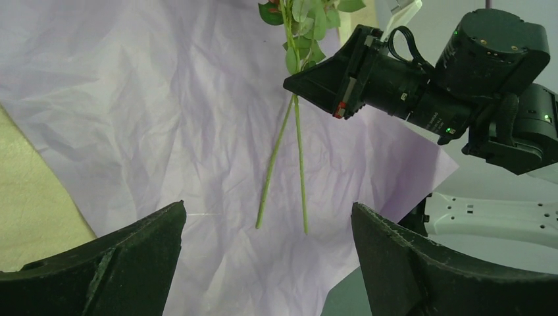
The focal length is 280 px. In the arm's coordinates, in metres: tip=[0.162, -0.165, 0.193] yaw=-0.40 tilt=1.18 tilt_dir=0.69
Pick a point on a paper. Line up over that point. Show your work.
Paper: at (144, 98)
Spot straight below the gripper: (131, 199)
Error right in the image ≈ 0.005 m
Error up in the image ≈ 0.100 m
Image right, in the arm's axes = (cos(yaw), sin(yaw)) = (cos(-0.40), sin(-0.40)) = (0.921, -0.389)
Image up, in the arm's axes = (-sin(yaw), cos(yaw)) = (0.389, 0.921)
Move = error right × image right + error up × image up = 0.005 × (0.921, -0.389) + 0.100 × (0.389, 0.921) = (0.044, 0.090) m
Goal = tip + move = (0.162, -0.165) + (0.044, 0.090) = (0.206, -0.075) m
Length of the move = √(0.044² + 0.090²) = 0.100 m
Lined up to begin with (within 0.02 m)? 0.100 ≥ 0.02, so no
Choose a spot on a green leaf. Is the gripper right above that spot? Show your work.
Green leaf: at (270, 13)
Spot straight below the gripper: (131, 199)
Error right in the image ≈ 0.130 m
Error up in the image ≈ 0.232 m
Image right, in the arm's axes = (cos(yaw), sin(yaw)) = (cos(-0.40), sin(-0.40)) = (0.921, -0.389)
Image up, in the arm's axes = (-sin(yaw), cos(yaw)) = (0.389, 0.921)
Move = error right × image right + error up × image up = 0.130 × (0.921, -0.389) + 0.232 × (0.389, 0.921) = (0.210, 0.163) m
Goal = tip + move = (0.162, -0.165) + (0.210, 0.163) = (0.372, -0.002) m
Length of the move = √(0.210² + 0.163²) = 0.266 m
Lined up (within 0.02 m)? 0.266 ≥ 0.02, so no
